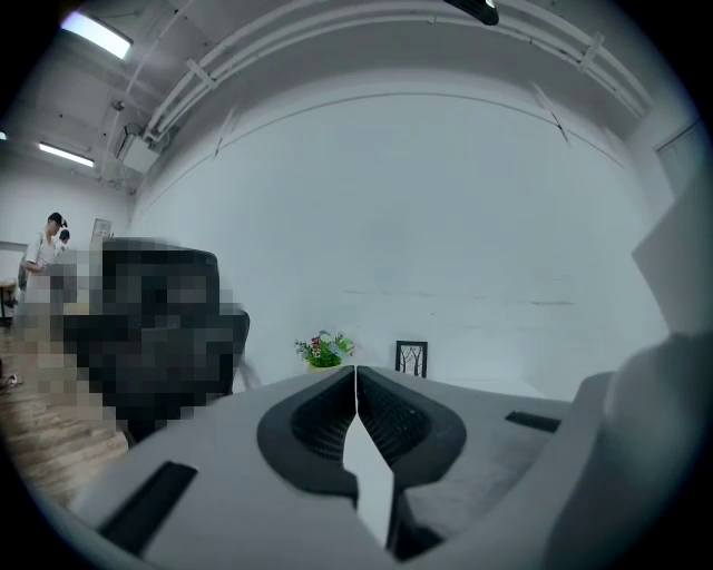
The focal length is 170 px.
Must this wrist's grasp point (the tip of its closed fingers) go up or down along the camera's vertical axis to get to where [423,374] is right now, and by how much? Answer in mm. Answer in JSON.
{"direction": "down", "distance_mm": 261}

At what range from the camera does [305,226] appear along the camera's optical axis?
0.701 metres

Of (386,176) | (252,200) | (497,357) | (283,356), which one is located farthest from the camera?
(252,200)

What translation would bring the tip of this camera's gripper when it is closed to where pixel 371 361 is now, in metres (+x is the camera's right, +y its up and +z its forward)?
(0.053, -0.239, 0.487)

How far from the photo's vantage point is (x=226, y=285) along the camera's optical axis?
822 millimetres

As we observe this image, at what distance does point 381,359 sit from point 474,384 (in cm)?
36.9

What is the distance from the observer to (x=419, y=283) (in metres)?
0.575

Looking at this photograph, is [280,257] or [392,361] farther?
[280,257]

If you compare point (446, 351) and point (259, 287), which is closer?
point (446, 351)

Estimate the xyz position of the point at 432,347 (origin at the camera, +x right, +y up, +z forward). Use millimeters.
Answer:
(276, -229, 546)

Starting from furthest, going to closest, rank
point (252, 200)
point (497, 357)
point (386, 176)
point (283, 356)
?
point (252, 200), point (283, 356), point (386, 176), point (497, 357)

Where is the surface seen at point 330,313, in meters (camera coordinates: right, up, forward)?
(-0.098, -0.117, 0.650)

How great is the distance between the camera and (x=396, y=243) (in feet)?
1.977

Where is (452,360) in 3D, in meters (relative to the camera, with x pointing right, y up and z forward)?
(0.350, -0.275, 0.524)

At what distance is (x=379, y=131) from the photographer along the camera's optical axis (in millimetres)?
638

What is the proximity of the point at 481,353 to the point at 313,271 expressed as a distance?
2.370ft

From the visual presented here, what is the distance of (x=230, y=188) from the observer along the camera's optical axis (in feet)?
2.872

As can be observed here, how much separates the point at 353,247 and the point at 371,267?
107 millimetres

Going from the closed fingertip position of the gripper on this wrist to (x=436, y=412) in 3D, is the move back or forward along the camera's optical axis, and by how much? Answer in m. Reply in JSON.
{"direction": "back", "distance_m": 0.056}

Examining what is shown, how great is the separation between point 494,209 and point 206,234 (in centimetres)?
161.7

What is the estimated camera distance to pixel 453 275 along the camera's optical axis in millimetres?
546

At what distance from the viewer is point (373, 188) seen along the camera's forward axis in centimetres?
63.2

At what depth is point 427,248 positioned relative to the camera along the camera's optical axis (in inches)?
22.59

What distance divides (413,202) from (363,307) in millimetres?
450

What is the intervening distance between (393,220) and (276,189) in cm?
62.5

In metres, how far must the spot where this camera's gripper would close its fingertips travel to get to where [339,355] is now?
0.418
